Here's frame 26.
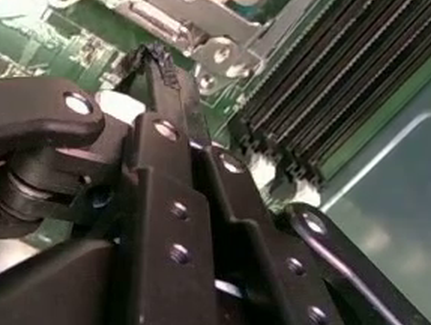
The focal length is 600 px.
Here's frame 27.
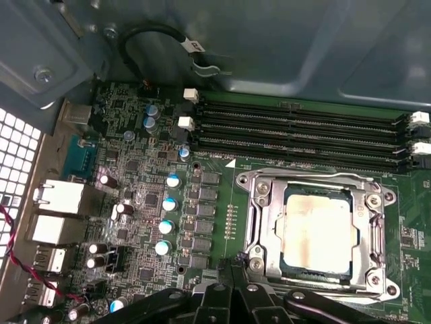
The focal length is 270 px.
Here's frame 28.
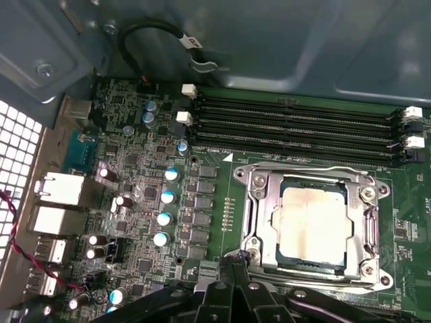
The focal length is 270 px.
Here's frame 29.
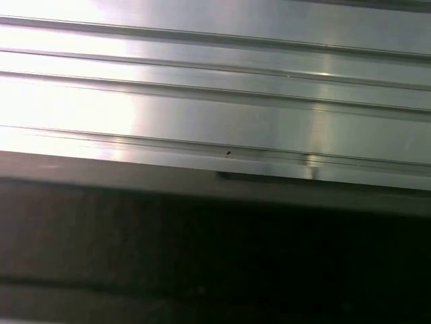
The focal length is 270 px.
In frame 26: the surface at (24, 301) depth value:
72 mm
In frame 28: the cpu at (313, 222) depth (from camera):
164 mm
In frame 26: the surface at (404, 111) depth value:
217 mm
